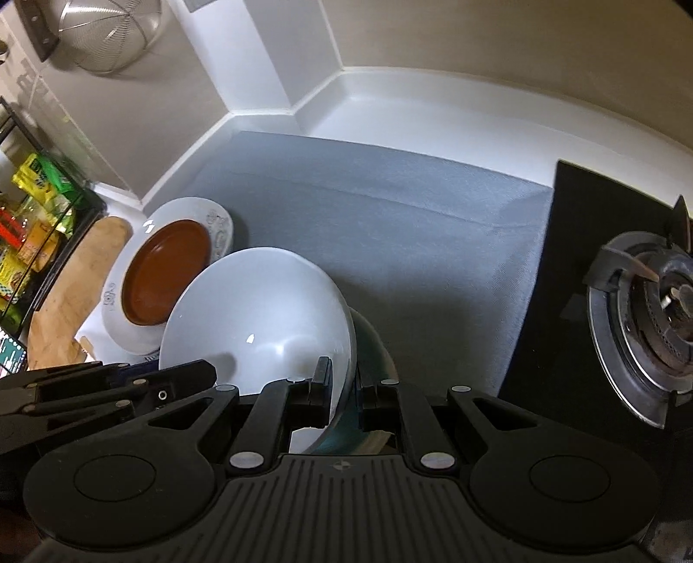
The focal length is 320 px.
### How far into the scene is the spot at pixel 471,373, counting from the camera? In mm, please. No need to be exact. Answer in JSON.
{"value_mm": 224}

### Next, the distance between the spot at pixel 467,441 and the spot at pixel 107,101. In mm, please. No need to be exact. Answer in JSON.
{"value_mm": 522}

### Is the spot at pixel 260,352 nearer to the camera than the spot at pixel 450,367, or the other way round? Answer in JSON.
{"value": "spot at pixel 260,352"}

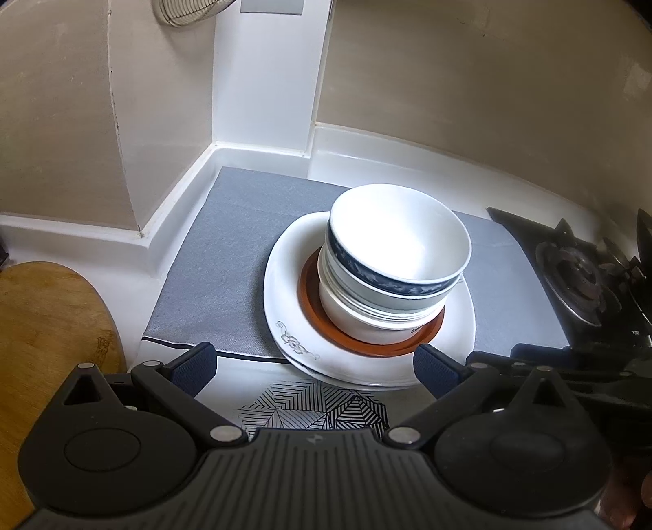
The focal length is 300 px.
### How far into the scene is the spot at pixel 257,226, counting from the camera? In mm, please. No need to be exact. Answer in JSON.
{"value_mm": 366}

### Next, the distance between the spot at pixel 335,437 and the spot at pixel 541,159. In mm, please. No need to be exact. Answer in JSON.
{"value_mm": 763}

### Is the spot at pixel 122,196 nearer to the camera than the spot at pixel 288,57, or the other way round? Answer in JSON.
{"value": "spot at pixel 122,196"}

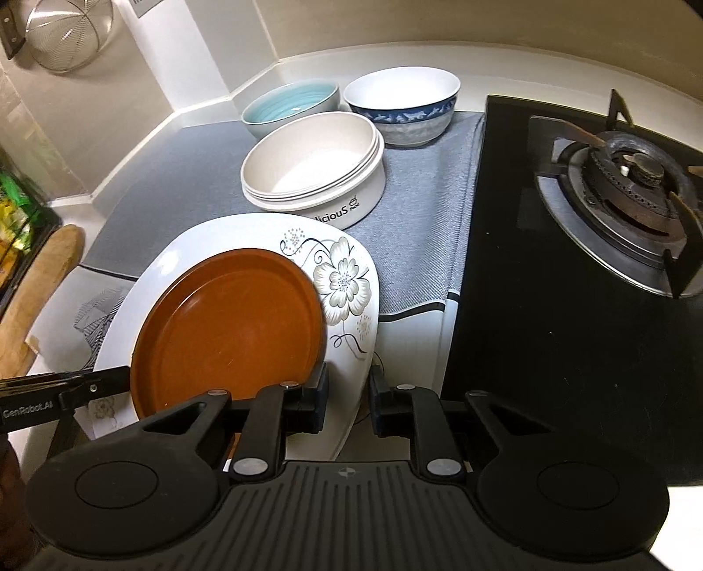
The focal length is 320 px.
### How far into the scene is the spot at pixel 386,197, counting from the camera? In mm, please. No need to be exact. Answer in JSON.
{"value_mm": 263}

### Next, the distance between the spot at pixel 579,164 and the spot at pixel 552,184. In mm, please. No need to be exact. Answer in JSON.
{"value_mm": 35}

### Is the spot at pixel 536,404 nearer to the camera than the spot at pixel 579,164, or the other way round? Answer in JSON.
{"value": "spot at pixel 536,404"}

